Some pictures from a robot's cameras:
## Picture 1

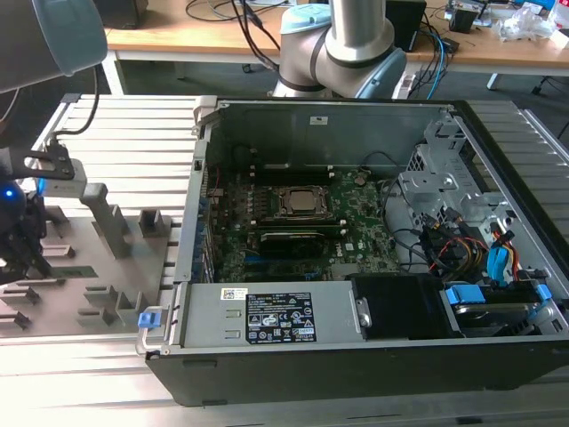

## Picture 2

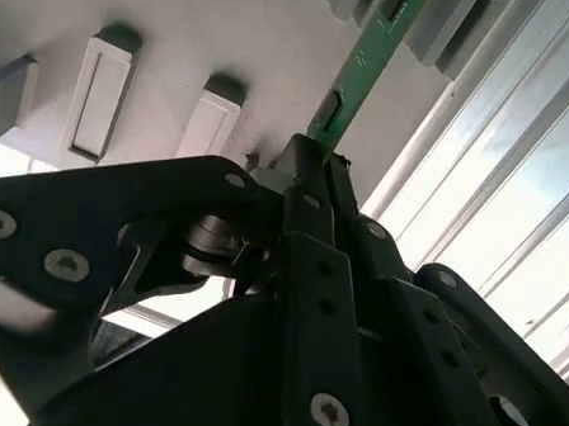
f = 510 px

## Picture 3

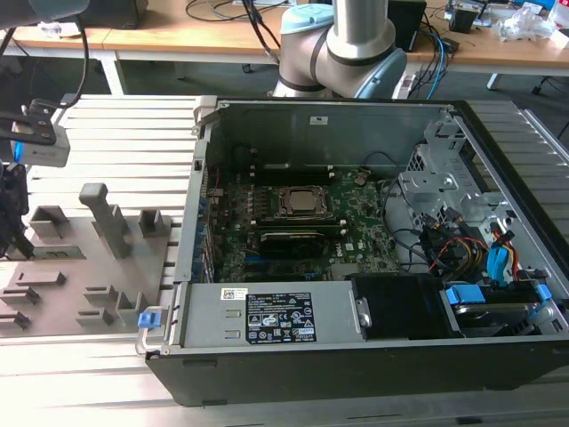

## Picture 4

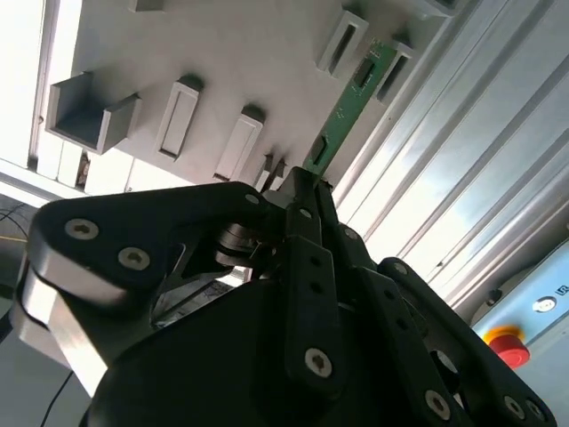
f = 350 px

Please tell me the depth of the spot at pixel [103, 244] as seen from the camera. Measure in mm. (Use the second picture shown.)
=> 81
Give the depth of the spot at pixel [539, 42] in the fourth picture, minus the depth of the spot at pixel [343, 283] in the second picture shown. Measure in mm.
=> 130
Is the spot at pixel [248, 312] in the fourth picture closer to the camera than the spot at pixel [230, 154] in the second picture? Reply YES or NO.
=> YES.
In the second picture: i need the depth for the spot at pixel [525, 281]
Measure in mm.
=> 272
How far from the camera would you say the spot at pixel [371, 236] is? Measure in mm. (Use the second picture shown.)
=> 129
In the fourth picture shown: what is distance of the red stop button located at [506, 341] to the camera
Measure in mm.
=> 295
